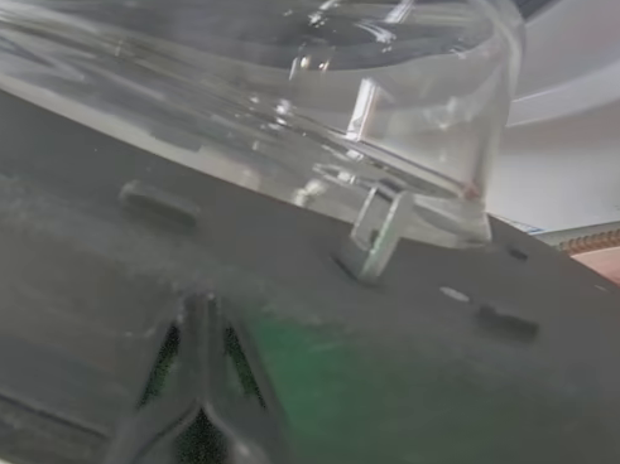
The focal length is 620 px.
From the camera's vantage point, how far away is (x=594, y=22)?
401 millimetres

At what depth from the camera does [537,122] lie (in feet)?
1.639

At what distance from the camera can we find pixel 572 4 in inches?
15.45

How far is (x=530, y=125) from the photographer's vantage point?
496mm
